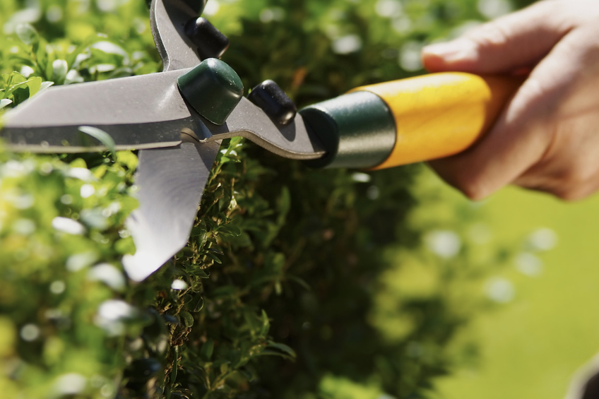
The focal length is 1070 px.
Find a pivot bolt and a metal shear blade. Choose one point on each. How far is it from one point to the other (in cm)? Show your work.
Pivot bolt: pixel (212, 90), depth ≈ 50.0 cm
Metal shear blade: pixel (153, 135), depth ≈ 48.7 cm
Difference across the image ≈ 3.3 cm
Depth difference = 50.0 - 48.7 = 1.3 cm
Straight-line distance = sqrt(difference across the image^2 + depth difference^2) = sqrt(3.3^2 + 1.3^2) = 3.5 cm
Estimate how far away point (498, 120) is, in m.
0.607
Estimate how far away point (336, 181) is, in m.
0.624
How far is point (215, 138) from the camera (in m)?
0.508
